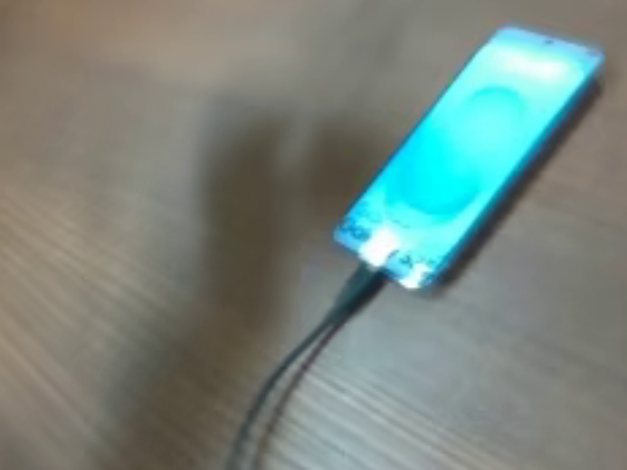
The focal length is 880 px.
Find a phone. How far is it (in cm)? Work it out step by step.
Location: (503, 112)
Endpoints: (374, 268), (562, 39)
Span in pixels = sqrt((562 - 374)^2 + (268 - 39)^2) = 296 px
Actual span: about 15.9 cm
Depth = focal length * actual span / span in pixels = 880 * 15.9 / 296 = 47.3 cm
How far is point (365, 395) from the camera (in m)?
0.42
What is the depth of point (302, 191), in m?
0.51
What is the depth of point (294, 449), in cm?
42.1
